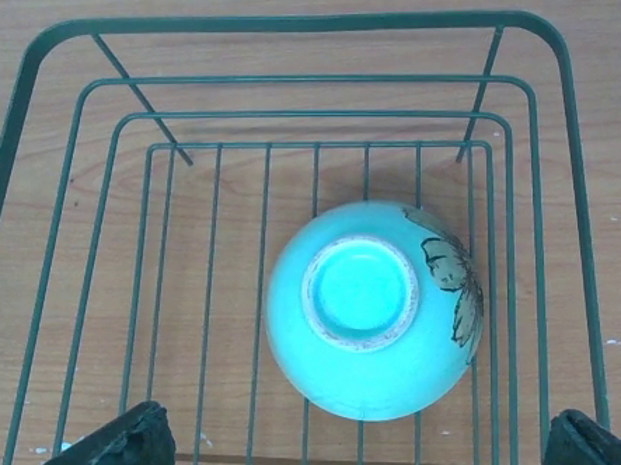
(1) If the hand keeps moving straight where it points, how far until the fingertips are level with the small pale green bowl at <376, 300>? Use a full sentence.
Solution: Along the gripper's pointing direction, the small pale green bowl at <376, 300> lies ahead of the fingertips by 140mm.
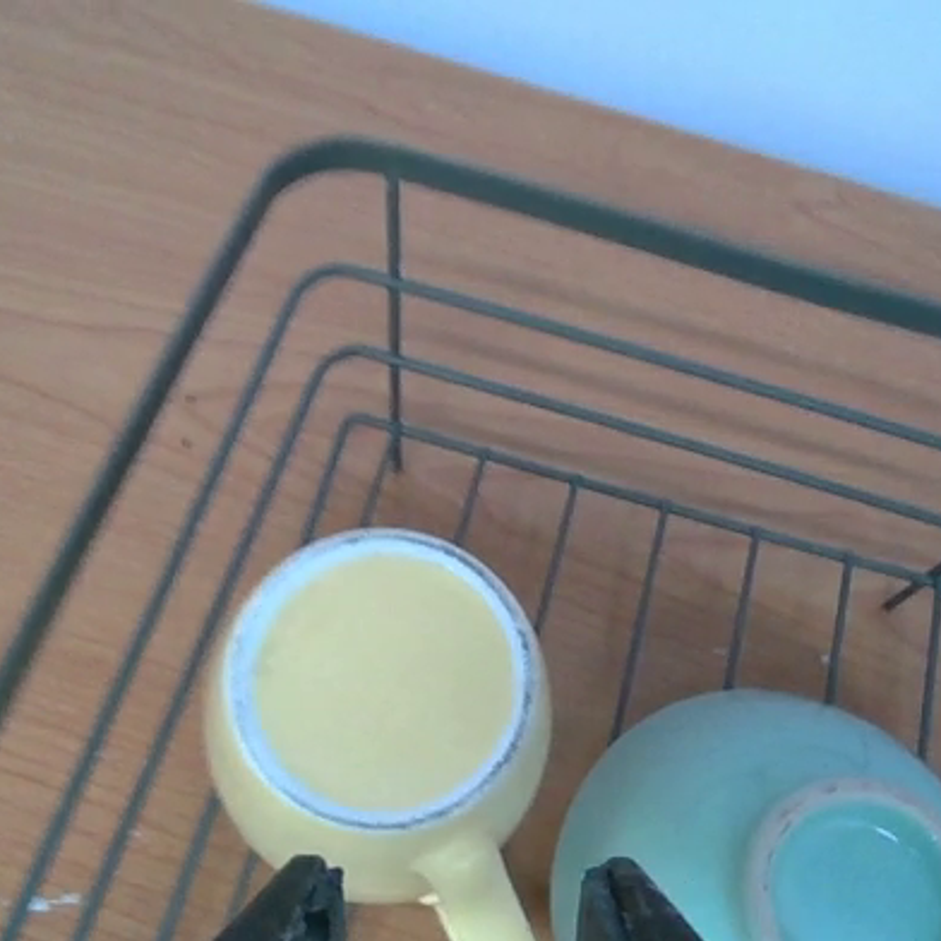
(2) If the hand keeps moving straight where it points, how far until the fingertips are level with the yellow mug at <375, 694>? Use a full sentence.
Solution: Along the gripper's pointing direction, the yellow mug at <375, 694> lies ahead of the fingertips by 69mm.
